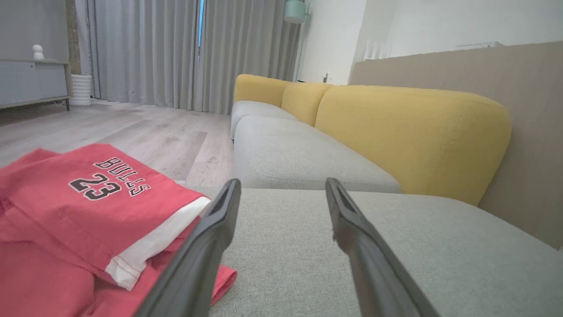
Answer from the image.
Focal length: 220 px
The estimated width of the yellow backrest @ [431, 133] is 15.8 in.
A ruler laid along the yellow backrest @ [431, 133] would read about 42.8 in.
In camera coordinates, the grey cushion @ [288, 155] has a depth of 29.3 in.
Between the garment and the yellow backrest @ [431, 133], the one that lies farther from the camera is the yellow backrest.
